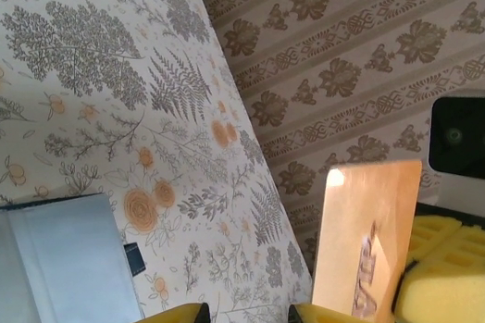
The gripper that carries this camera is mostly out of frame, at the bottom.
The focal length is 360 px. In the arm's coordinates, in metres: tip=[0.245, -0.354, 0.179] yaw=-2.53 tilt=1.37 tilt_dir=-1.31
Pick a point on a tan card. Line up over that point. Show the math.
Tan card: at (366, 242)
Spot straight below the gripper: left of the image
Gap right in the image ~ 0.015 m
Gap up in the image ~ 0.021 m
Image right, in the arm's axes = (cos(yaw), sin(yaw)) = (cos(-2.53), sin(-2.53)) = (-0.819, -0.574)
Image up, in the arm's axes = (-sin(yaw), cos(yaw)) = (0.574, -0.819)
Move = gap right * image right + gap up * image up = 0.015 * (-0.819, -0.574) + 0.021 * (0.574, -0.819) = (0.000, -0.026) m
Goal = tip + move = (0.245, -0.354) + (0.000, -0.026) = (0.245, -0.380) m
Length of the move = sqrt(0.000**2 + (-0.026)**2) = 0.026 m
Lined up before the move (within 0.02 m)? 0.026 >= 0.02, so no
